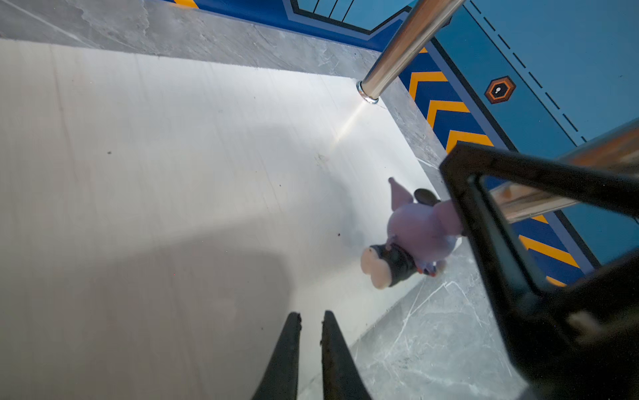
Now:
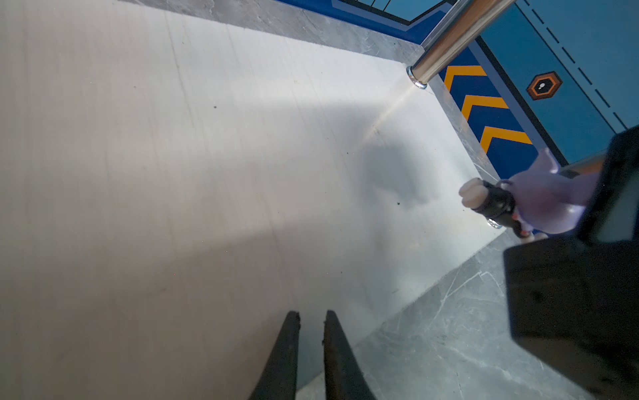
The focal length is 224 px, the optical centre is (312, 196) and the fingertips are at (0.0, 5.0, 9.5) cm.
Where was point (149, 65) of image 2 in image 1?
[21, 111]
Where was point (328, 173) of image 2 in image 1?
[254, 211]
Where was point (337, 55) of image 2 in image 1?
[275, 77]
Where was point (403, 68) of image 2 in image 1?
[352, 84]
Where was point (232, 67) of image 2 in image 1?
[138, 102]
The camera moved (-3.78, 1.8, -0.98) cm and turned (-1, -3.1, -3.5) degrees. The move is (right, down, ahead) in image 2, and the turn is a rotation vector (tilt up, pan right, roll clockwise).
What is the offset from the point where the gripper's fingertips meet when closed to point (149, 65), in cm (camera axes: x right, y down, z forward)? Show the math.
In image 1: (21, 111)
Lens distortion: small
With the camera's turn undone = (21, 111) rotated by (1, 3.1, 3.5) degrees = (55, 96)
Shift in x = 55 − 149 = -94 px
Pixels from centre = 55 − 312 = -257 px
Depth = (focal length × move right − pixels from centre × move ahead) / shift = (224 × (-3.78) − (-257) × (-0.98)) / (-94) = (-846.72 − 251.86) / (-94) = -1098.58 / (-94) = 11.7 cm
Right of the camera ≈ -8.5 cm
Down from the camera ≈ -6.4 cm
Offset = (right, down, depth) − fingertips = (-8.5, -6.4, 11.7) − (0.0, 5.0, 9.5) = (-8.5, -11.4, 2.2) cm
If I closed now, would that point be between the fingertips? no
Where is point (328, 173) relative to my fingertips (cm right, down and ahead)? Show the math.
In image 1: (254, 211)
Lens distortion: small
With the camera's turn undone = (254, 211) rotated by (1, 3.1, 3.5) degrees = (266, 204)
Shift in x = 266 − 328 = -62 px
Pixels from centre = 266 − 312 = -46 px
Depth = (focal length × move right − pixels from centre × move ahead) / shift = (224 × (-3.78) − (-46) × (-0.98)) / (-62) = (-846.72 − 45.08) / (-62) = -891.8 / (-62) = 14.4 cm
Right of the camera ≈ 1.1 cm
Down from the camera ≈ -1.3 cm
Offset = (right, down, depth) − fingertips = (1.1, -1.3, 14.4) − (0.0, 5.0, 9.5) = (1.1, -6.3, 4.9) cm
If I closed now, would that point be between the fingertips? no
